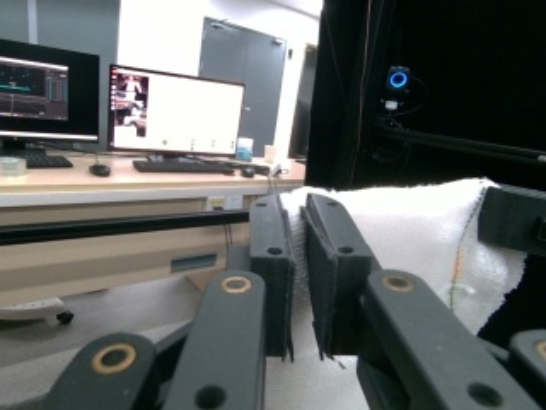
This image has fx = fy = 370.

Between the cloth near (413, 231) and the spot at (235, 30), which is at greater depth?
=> the spot at (235, 30)
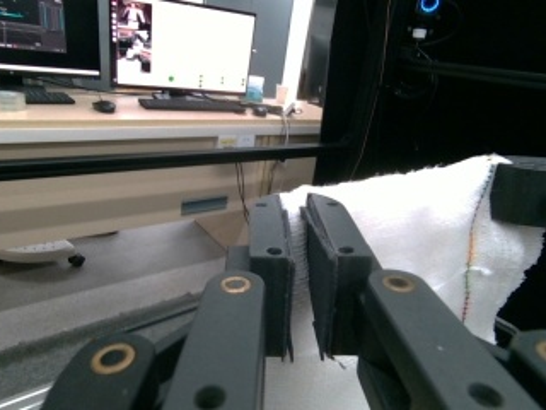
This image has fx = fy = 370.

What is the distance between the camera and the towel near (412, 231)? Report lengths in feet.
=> approx. 0.5 feet
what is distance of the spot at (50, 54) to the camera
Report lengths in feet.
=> approx. 4.4 feet
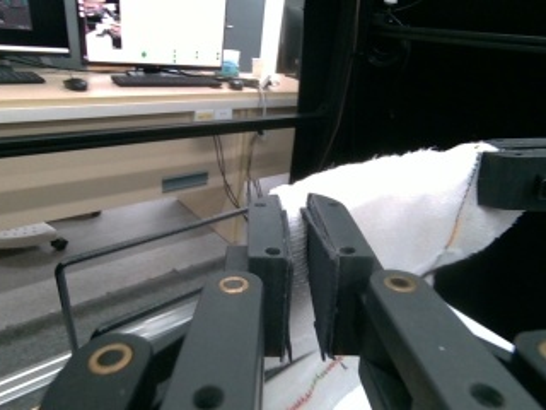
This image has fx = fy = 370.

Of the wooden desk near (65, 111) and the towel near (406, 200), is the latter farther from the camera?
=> no
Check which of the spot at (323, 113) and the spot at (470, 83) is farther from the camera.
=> the spot at (323, 113)
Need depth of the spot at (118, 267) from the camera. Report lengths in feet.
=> approx. 5.2 feet
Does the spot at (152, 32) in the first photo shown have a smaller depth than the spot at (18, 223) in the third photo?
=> no
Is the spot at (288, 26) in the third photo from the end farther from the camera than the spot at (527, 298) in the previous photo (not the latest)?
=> yes
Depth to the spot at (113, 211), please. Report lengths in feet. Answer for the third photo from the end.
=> approx. 4.2 feet
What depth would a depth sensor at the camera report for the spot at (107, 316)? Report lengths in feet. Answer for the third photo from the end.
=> approx. 5.7 feet
